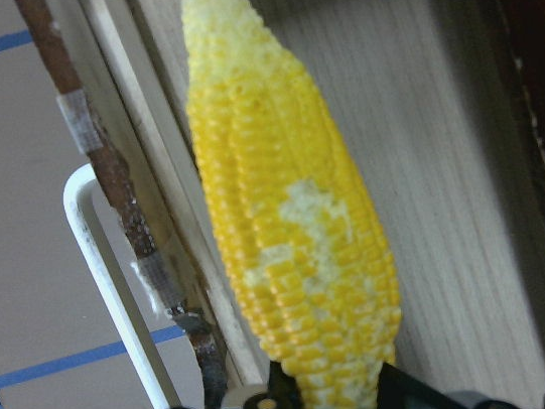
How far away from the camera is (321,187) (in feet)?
0.408

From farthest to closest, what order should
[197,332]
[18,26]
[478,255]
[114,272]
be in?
[18,26] > [478,255] > [114,272] > [197,332]

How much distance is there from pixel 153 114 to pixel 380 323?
0.403ft

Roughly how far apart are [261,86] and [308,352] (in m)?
0.072

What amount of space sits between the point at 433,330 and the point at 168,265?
0.146 m

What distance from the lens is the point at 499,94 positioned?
161mm

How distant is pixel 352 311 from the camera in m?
0.123

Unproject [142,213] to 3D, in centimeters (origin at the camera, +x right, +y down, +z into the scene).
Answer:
(-4.6, 0.3, 16.6)

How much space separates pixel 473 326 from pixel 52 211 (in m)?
0.300

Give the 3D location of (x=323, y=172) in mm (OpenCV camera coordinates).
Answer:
(14, -9, 126)

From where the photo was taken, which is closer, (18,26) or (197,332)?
(197,332)

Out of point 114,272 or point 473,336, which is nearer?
point 114,272

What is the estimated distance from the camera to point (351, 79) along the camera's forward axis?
0.223 m

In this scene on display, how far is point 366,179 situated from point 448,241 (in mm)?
53

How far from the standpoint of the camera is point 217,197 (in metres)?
0.128

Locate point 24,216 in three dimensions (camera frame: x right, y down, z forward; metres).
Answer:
(-0.186, 0.009, 0.358)

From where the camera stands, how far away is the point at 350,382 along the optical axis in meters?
0.122

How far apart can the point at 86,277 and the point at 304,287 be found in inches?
11.37

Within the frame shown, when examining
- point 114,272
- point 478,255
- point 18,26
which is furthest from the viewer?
point 18,26

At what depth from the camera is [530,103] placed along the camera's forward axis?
0.138 m

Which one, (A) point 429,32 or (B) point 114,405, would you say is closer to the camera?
(A) point 429,32

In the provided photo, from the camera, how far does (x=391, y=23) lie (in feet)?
0.718

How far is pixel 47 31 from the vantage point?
0.513ft
